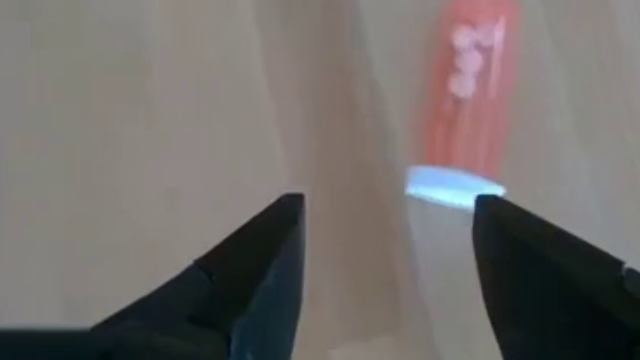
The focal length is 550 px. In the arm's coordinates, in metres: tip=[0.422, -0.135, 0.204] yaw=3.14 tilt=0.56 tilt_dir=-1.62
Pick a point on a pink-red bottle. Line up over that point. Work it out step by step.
Pink-red bottle: at (468, 70)
Spot straight below the gripper: (338, 244)
Offset right in the image ≈ 0.036 m
Offset up in the image ≈ 0.054 m
Image right, in the arm's axes = (cos(yaw), sin(yaw)) = (cos(3.14), sin(3.14)) = (-1.000, 0.002)
Image up, in the arm's axes = (-sin(yaw), cos(yaw)) = (-0.002, -1.000)
Move = offset right × image right + offset up × image up = 0.036 × (-1.000, 0.002) + 0.054 × (-0.002, -1.000) = (-0.036, -0.054) m
Goal = tip + move = (0.422, -0.135) + (-0.036, -0.054) = (0.386, -0.189) m
Length of the move = √((-0.036)² + (-0.054)²) = 0.065 m
Lined up to begin with (within 0.02 m)? 0.065 ≥ 0.02, so no
